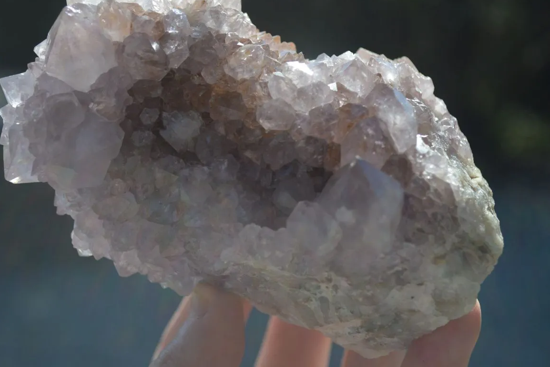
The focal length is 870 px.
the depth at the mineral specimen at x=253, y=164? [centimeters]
19.4

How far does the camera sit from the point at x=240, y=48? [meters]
0.192

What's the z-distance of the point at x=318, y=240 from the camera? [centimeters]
18.2

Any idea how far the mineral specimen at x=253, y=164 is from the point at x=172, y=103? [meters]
0.023

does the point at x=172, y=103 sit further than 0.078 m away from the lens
yes

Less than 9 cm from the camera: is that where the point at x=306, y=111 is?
no

